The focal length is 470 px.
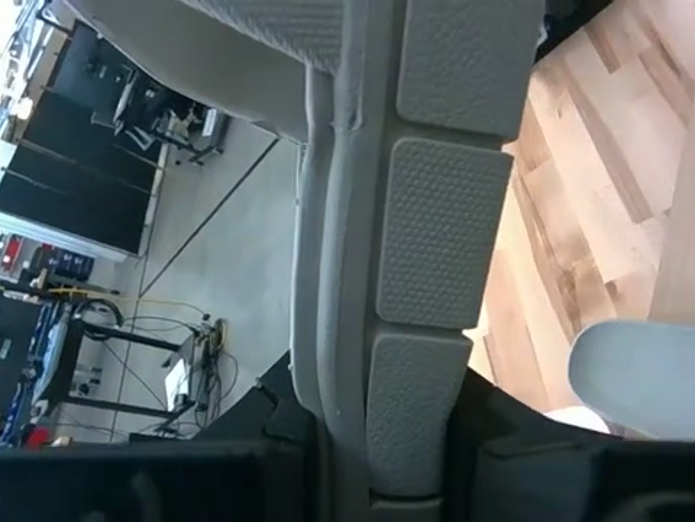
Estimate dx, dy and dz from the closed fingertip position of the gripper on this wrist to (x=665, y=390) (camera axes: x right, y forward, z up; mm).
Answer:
(222, 236, -72)

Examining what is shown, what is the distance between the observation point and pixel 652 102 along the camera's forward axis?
49.1 centimetres

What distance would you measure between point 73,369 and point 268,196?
1714mm

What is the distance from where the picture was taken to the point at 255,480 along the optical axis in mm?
35

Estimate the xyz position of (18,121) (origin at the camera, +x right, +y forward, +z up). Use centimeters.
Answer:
(-309.6, 418.4, 131.5)

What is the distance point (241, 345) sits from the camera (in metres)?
3.03

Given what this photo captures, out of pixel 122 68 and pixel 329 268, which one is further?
pixel 122 68

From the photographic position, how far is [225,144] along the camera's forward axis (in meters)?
4.46

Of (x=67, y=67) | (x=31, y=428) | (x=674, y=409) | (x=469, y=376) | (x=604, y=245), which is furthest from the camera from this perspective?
(x=67, y=67)

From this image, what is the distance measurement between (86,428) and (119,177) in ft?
9.03

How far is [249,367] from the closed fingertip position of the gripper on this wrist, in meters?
2.87

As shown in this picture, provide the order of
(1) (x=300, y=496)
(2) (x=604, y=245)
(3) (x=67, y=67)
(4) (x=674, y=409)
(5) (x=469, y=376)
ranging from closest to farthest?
1. (1) (x=300, y=496)
2. (5) (x=469, y=376)
3. (4) (x=674, y=409)
4. (2) (x=604, y=245)
5. (3) (x=67, y=67)

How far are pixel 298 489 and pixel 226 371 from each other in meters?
3.19

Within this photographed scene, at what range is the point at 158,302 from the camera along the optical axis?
4.51m

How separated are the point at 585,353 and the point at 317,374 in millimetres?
379

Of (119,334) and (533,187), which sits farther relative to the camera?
(119,334)

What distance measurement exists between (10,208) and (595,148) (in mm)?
5124

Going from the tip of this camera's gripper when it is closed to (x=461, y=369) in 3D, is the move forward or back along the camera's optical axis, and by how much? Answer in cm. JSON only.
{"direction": "back", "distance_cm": 4.1}

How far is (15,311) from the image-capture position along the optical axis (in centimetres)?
272.4

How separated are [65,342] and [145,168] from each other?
8.891 ft

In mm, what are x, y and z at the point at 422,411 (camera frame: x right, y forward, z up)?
(11, 68, -22)

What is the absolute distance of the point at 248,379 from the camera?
2810mm

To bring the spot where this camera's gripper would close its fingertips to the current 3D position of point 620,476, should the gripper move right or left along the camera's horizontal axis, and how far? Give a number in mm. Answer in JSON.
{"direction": "right", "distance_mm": 18}

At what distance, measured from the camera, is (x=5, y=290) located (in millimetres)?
2730

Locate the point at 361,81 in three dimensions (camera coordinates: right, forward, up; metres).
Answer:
(0.002, 0.058, 0.022)

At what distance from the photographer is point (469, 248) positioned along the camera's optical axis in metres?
0.07
